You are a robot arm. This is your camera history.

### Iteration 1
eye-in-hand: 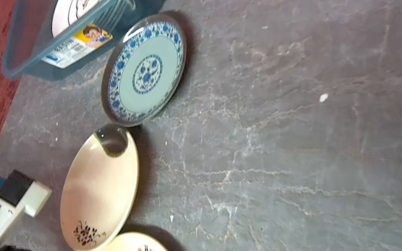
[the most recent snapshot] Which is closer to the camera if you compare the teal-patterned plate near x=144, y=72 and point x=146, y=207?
point x=146, y=207

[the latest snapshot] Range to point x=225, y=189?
284 mm


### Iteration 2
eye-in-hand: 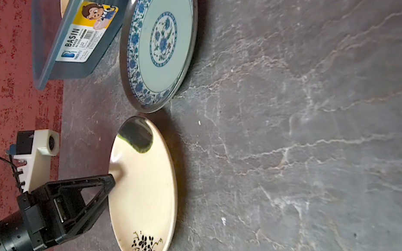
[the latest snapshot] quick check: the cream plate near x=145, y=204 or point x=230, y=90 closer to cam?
point x=230, y=90

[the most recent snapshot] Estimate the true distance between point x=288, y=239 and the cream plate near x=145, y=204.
181 mm


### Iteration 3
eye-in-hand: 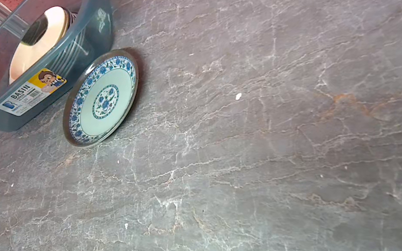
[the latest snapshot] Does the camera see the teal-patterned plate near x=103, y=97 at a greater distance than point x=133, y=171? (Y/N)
Y


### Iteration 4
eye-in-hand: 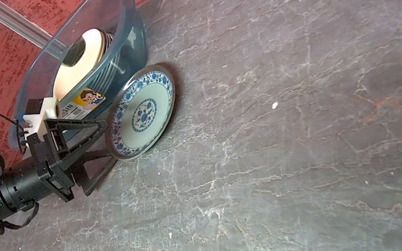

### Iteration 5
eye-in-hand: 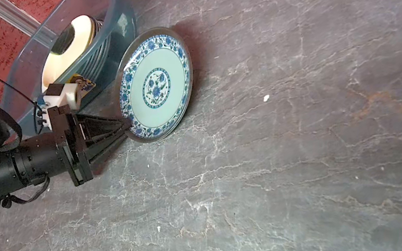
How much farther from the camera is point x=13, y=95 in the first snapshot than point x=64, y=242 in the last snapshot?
260 mm

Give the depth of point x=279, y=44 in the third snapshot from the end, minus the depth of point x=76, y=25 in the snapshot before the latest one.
-275 mm

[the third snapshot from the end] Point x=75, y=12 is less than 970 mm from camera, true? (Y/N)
Y

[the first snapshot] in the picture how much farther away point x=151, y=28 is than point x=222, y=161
108 mm

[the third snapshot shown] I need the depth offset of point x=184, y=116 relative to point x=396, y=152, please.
112 mm

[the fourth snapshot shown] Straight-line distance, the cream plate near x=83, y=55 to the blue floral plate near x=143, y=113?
203 mm

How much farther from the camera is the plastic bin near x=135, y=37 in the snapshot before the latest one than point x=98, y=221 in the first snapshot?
126 mm

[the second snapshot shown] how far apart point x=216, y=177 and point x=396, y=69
139 mm

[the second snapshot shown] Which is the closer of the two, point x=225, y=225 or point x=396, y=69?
point x=396, y=69

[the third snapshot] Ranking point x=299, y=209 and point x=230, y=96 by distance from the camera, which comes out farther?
point x=230, y=96

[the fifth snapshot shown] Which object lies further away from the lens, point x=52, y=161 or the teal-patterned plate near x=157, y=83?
the teal-patterned plate near x=157, y=83

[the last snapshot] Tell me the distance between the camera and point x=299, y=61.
312 mm

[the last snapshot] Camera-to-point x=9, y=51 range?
741 mm

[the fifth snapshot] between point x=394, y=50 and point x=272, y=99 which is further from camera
point x=272, y=99

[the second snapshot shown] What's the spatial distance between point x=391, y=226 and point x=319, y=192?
37 mm

